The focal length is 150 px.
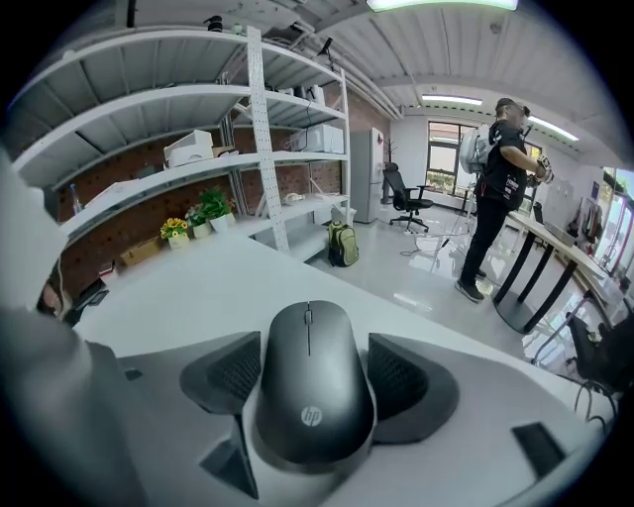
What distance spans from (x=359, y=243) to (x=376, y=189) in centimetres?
110.3

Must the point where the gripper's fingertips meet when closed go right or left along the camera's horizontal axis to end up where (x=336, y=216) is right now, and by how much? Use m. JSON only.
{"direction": "right", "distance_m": 0.275}

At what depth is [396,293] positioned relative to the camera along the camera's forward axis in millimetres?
1141

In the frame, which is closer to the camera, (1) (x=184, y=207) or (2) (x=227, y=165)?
(2) (x=227, y=165)

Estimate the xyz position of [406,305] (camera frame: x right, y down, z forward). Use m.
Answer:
(0.709, 0.364, 1.028)

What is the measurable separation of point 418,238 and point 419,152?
125.81 inches

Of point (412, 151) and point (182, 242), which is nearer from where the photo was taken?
point (182, 242)

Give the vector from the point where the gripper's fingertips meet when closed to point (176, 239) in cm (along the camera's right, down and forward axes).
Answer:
(-80.9, -16.8, 58.9)

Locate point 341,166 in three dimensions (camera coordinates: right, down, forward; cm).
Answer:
(43.6, -152.7, 224.6)

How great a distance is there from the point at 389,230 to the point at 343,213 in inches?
37.11

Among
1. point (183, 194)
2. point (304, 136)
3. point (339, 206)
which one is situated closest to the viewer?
point (183, 194)

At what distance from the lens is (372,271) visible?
1.401 m

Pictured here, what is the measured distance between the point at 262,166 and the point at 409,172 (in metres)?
4.484

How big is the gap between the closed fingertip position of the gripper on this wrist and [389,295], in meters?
1.228

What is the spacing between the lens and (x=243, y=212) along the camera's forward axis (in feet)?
4.430

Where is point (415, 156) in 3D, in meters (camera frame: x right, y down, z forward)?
(2.789, -2.825, 3.228)

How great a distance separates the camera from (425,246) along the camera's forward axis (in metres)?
1.725

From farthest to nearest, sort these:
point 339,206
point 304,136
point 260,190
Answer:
point 339,206 → point 260,190 → point 304,136

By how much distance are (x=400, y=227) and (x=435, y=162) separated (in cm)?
308.4

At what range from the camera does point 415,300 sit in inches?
41.52

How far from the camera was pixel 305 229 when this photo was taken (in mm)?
1895

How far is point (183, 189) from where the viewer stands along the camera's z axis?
916 millimetres

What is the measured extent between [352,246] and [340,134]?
1100 mm

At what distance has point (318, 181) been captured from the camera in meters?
2.020

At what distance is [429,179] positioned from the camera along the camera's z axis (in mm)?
3436

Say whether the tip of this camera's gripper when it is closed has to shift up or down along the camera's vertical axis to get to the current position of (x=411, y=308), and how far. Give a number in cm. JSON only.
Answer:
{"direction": "down", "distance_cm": 32.9}

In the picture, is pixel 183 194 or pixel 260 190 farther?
pixel 260 190
